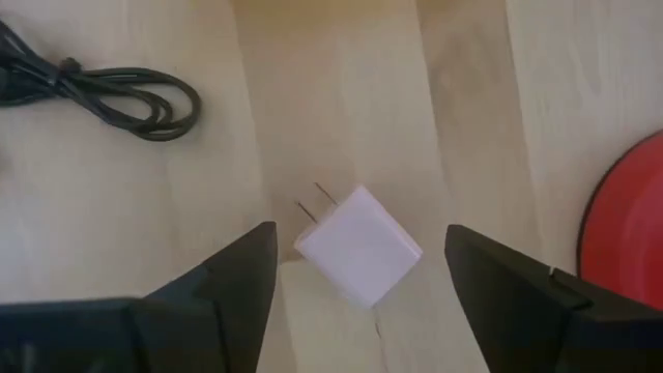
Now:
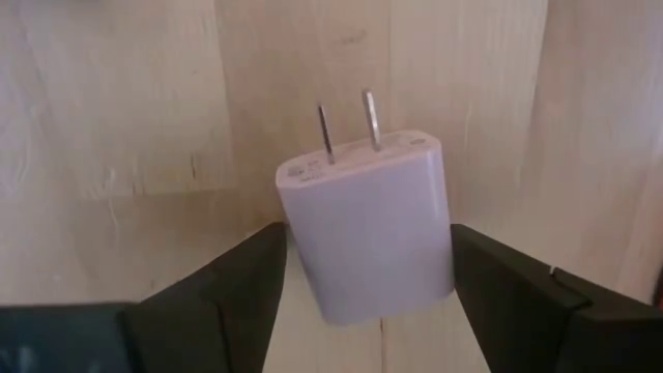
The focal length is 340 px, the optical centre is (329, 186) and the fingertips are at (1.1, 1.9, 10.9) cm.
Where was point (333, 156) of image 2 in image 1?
[316, 221]
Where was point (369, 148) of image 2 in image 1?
[332, 205]
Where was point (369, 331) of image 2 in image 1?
[368, 327]
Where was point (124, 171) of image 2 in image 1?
[208, 232]
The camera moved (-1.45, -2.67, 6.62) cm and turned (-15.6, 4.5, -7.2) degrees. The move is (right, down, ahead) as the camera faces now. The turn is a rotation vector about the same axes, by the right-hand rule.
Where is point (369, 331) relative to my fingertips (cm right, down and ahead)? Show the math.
In image 1: (368, 327)
Lens distortion: small
Corrected for the turn = (368, 327) rotated by (15.6, -4.5, 7.2) degrees = (328, 229)
Parallax in y = 229 - 331 = -102 px
Pixels from centre = 229 - 186 = 43 px
Depth = (focal length · move down - pixels from centre · move ahead) / parallax = (340 · (-2.67) - 43 · 6.62) / (-102) = (-907.8 - 284.66) / (-102) = -1192.46 / (-102) = 11.7 cm
Right of the camera = (x - centre x) · depth / focal length = (369 - 329) · 11.7 / 340 = 1.4 cm
Down from the camera = (y - centre y) · depth / focal length = (331 - 186) · 11.7 / 340 = 5.0 cm
Offset = (right, down, depth) - fingertips = (1.4, 5.0, 11.7) - (1.1, 1.9, 10.9) = (0.3, 3.1, 0.8) cm
Would closing now pinch that exact spot? no
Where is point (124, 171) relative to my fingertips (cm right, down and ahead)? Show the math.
In image 1: (208, 232)
Lens distortion: small
Corrected for the turn = (208, 232) rotated by (15.6, -4.5, 7.2) degrees = (177, 121)
Parallax in x = 177 - 124 = 53 px
Pixels from centre = 177 - 329 = -152 px
Depth = (focal length · move right - pixels from centre · move ahead) / parallax = (340 · (-1.45) - (-152) · 6.62) / 53 = (-493 - (-1006.24)) / 53 = 513.24 / 53 = 9.7 cm
Right of the camera = (x - centre x) · depth / focal length = (124 - 329) · 9.7 / 340 = -5.8 cm
Down from the camera = (y - centre y) · depth / focal length = (171 - 186) · 9.7 / 340 = -0.4 cm
Offset = (right, down, depth) - fingertips = (-5.8, -0.4, 9.7) - (1.1, 1.9, 10.9) = (-6.9, -2.3, -1.2) cm
Would closing now pinch that exact spot? no
